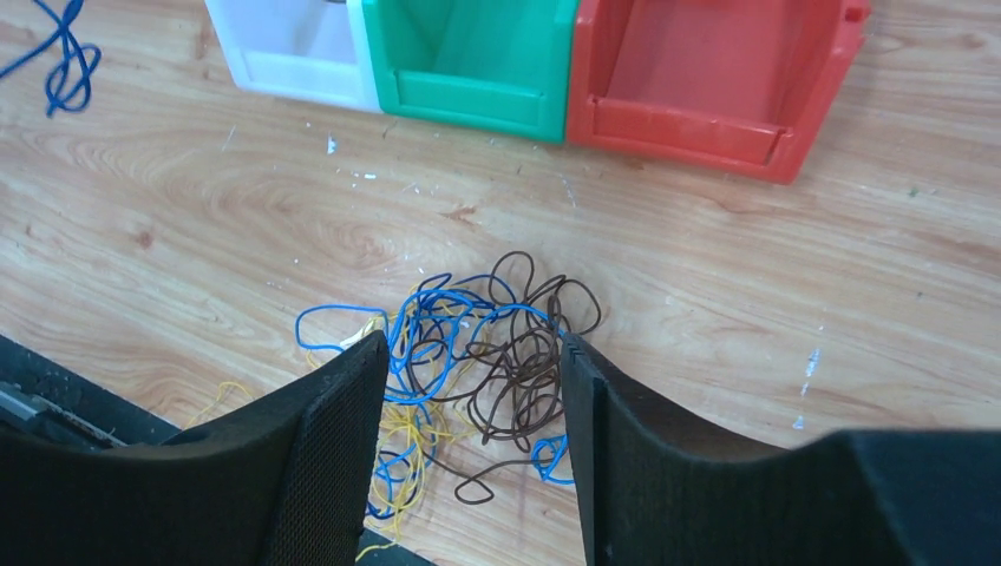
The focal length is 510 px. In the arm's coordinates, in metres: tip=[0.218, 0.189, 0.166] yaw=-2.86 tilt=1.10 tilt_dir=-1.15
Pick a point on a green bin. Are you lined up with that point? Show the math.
Green bin: at (470, 56)
Where the gripper would land, going straight down: (555, 369)
Error right in the picture ≈ -0.052 m
Error up in the picture ≈ 0.211 m
Picture right, in the arm's axes = (cos(yaw), sin(yaw)) = (cos(-2.86), sin(-2.86)) = (-0.961, -0.278)
Picture up, in the arm's axes = (-sin(yaw), cos(yaw)) = (0.278, -0.961)
Move = error right · picture right + error up · picture up = -0.052 · (-0.961, -0.278) + 0.211 · (0.278, -0.961) = (0.109, -0.188) m
Goal = tip + move = (0.218, 0.189) + (0.109, -0.188) = (0.327, 0.001) m
Distance to move = √(0.109² + (-0.188)²) = 0.217 m
Lined up (within 0.02 m)? 0.217 ≥ 0.02, so no
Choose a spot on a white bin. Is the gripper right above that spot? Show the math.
White bin: at (293, 41)
Where the gripper would land, going straight down: (555, 369)
Error right in the picture ≈ -0.187 m
Error up in the picture ≈ 0.239 m
Picture right, in the arm's axes = (cos(yaw), sin(yaw)) = (cos(-2.86), sin(-2.86)) = (-0.961, -0.278)
Picture up, in the arm's axes = (-sin(yaw), cos(yaw)) = (0.278, -0.961)
Move = error right · picture right + error up · picture up = -0.187 · (-0.961, -0.278) + 0.239 · (0.278, -0.961) = (0.246, -0.178) m
Goal = tip + move = (0.218, 0.189) + (0.246, -0.178) = (0.464, 0.011) m
Distance to move = √(0.246² + (-0.178)²) = 0.304 m
Lined up (within 0.02 m)? 0.304 ≥ 0.02, so no
